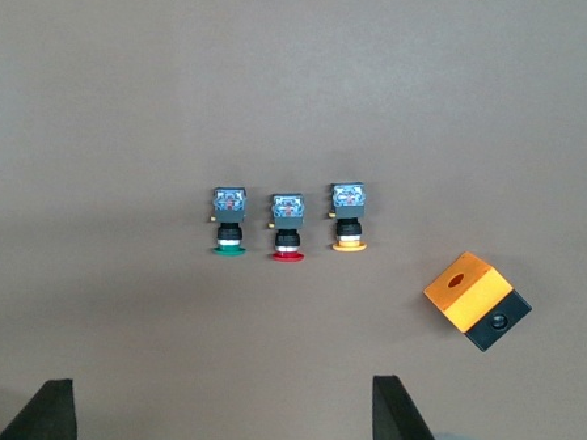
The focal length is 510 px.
Please tell me the depth of point column 307, row 383 as seen from the camera. Answer in centimetres.
=> 64.5 centimetres
I'd like the distance from the camera to point column 384, row 240. Answer in centimetres.
=> 61.4 centimetres
Tell me how far into the scene point column 485, row 189 sits, measured from the camera. Answer in centimetres.
=> 60.7 centimetres
Q: distance between point column 307, row 383 and point column 384, row 240? Answer in centimetres.
=> 20.4 centimetres
Estimate the real-world distance between point column 186, row 109 and point column 118, row 431. Answer in centimetres.
=> 41.9 centimetres
Estimate the distance from the camera to point column 146, row 225. Answer in centimetres.
=> 59.8 centimetres
What's the depth of point column 186, row 109 in this frame? Answer in centimetres.
=> 57.4 centimetres
